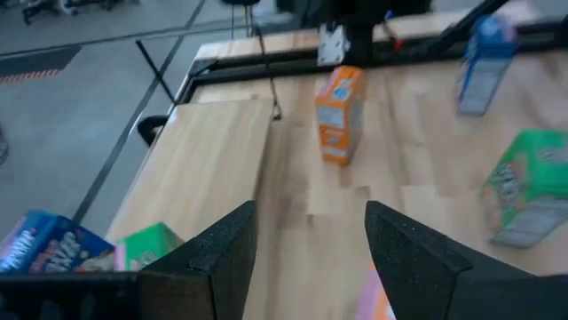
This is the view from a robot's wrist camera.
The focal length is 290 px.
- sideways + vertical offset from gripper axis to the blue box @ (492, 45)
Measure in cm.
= 25.8 to the right, then 7.2 up
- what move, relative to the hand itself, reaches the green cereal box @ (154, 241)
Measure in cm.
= 11.5 to the left, then 8.1 down, then 9.6 forward
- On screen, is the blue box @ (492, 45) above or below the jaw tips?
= above
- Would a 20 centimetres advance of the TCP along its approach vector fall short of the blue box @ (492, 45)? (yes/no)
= yes
